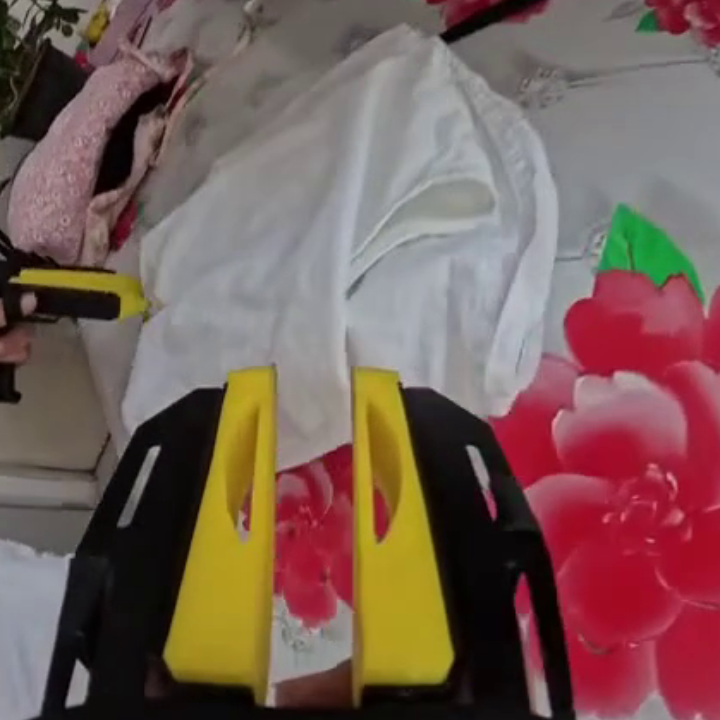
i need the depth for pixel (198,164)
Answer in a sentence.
Measured from the camera, pixel (198,164) is 57.6 cm away.

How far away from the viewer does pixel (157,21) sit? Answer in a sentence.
The camera is separated from pixel (157,21) by 87.6 cm.

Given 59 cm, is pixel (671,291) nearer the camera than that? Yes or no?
yes

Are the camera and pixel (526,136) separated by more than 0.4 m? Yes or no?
no

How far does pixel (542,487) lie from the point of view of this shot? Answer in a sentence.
Pixel (542,487) sits 25.9 cm from the camera.

